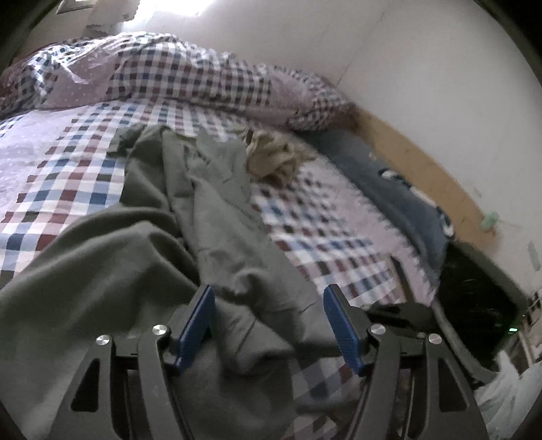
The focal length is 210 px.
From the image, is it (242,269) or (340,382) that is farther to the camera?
(340,382)

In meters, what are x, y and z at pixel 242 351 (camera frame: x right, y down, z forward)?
(-0.015, 0.071, 0.112)

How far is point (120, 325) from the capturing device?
0.101 m

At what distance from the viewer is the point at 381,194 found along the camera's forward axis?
77.9 centimetres

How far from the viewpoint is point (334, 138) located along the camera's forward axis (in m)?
1.025

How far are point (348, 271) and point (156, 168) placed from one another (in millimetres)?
342

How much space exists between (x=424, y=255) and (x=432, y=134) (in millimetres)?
752

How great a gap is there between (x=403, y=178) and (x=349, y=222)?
0.559 meters

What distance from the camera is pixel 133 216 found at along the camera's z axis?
15.2cm

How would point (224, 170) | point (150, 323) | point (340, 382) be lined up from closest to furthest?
point (150, 323) → point (340, 382) → point (224, 170)

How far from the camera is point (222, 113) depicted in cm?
70.0

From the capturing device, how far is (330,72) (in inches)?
46.64

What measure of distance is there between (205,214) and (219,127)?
482 millimetres

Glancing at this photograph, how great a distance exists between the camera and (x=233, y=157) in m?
0.367

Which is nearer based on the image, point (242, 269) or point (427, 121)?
point (242, 269)

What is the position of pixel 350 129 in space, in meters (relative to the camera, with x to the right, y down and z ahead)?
(0.520, -0.663, 1.114)

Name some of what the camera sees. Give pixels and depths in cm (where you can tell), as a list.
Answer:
- grey-green garment (163, 244): 14.5 cm
- bundled checked duvet (169, 71): 49.0 cm
- tan crumpled garment (274, 159): 42.2 cm
- checked bed sheet (68, 176)

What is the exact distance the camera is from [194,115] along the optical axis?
1.843 feet
